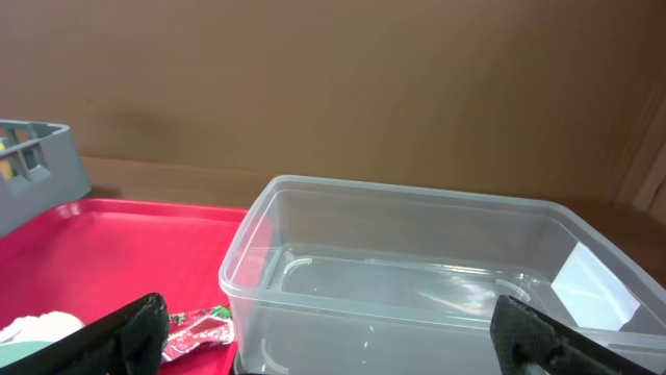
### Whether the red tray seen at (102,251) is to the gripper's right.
no

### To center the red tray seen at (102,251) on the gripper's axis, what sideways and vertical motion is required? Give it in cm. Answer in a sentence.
To center the red tray seen at (102,251) on the tool axis, the gripper moves 26.6cm to the left and 15.9cm down.

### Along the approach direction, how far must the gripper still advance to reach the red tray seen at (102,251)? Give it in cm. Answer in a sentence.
Depth-wise, along the approach, the red tray seen at (102,251) lies in front of the fingers by 24.9cm.

